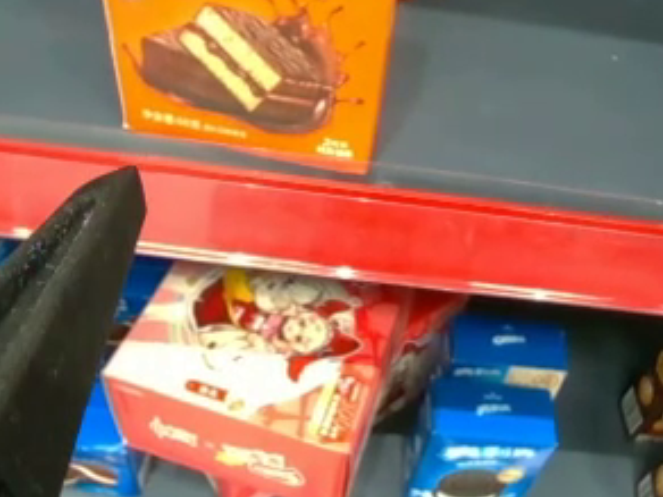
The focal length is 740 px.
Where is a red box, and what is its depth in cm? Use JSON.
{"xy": [248, 361], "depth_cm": 44.1}
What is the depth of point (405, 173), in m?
0.300
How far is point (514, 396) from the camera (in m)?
0.563
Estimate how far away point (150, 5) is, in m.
0.253
